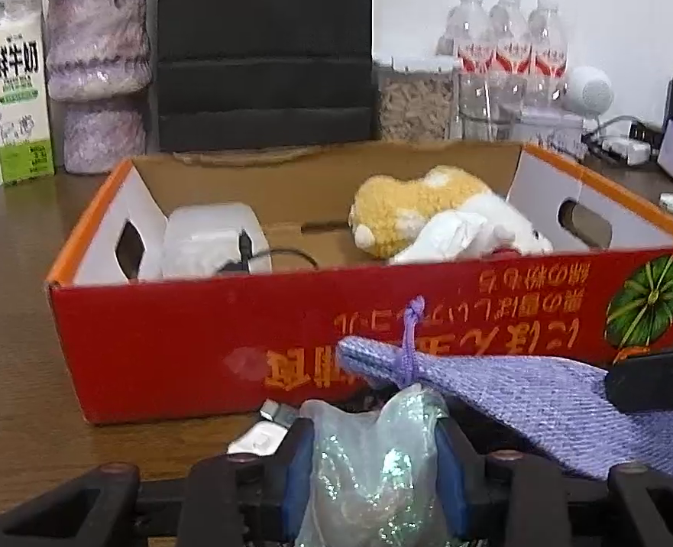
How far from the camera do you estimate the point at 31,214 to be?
0.527 meters

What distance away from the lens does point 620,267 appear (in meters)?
0.257

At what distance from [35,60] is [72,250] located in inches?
19.95

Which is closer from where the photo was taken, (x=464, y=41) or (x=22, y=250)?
(x=22, y=250)

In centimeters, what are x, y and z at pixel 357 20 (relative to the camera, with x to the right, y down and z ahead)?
(2.2, -29.9, 62.9)

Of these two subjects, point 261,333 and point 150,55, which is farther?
point 150,55

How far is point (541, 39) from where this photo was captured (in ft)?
2.460

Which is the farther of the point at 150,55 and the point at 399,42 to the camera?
the point at 399,42

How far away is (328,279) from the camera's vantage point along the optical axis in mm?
229

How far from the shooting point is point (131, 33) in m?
0.604

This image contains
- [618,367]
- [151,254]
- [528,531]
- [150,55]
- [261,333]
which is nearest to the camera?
[528,531]

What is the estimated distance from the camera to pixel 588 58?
801mm

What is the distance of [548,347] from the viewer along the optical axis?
0.271 metres

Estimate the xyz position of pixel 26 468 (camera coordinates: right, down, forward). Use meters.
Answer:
(-0.140, 0.085, 0.218)

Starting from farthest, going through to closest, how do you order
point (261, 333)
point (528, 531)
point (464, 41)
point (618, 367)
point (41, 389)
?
point (464, 41) > point (41, 389) > point (261, 333) > point (618, 367) > point (528, 531)

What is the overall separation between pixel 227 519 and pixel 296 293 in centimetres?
15.3

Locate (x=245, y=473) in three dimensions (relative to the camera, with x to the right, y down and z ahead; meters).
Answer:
(-0.017, 0.036, 0.098)

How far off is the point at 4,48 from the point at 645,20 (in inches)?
37.51

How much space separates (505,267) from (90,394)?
192mm

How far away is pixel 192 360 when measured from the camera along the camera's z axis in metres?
0.235

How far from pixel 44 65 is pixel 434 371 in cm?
65.5

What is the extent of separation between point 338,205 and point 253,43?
0.952ft

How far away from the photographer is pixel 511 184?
48.1cm
